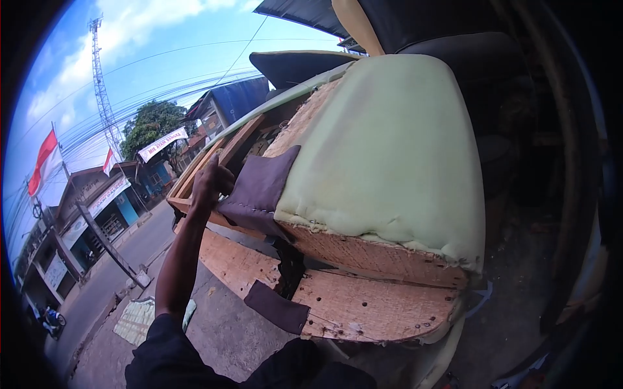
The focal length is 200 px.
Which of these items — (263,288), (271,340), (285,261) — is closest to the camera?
(285,261)

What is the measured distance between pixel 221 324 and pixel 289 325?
0.993 m

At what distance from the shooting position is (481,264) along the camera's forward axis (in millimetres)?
132

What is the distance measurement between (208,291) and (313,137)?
4.809 ft

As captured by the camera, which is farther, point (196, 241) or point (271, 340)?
point (271, 340)

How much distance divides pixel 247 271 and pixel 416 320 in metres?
0.382

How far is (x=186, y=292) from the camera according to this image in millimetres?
321

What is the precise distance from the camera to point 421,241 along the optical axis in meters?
0.154

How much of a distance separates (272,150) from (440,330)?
1.384 ft

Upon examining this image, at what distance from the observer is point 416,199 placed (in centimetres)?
16.8

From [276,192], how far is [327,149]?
88 millimetres

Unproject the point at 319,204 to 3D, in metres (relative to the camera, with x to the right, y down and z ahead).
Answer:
(0.011, 0.005, 0.215)

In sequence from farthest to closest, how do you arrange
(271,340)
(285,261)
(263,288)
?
(271,340)
(263,288)
(285,261)

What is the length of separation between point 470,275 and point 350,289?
0.184 m

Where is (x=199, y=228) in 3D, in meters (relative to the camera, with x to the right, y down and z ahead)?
(-0.227, 0.062, 0.366)

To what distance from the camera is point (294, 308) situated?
1.017 ft

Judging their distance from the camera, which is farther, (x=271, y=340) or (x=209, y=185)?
(x=271, y=340)

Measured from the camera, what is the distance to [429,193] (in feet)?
0.541

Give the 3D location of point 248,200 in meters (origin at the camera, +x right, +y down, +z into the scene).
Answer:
(-0.094, 0.002, 0.301)

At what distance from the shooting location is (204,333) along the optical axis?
2.952 feet

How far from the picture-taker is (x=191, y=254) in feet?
1.136

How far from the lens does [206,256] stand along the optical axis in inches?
23.78
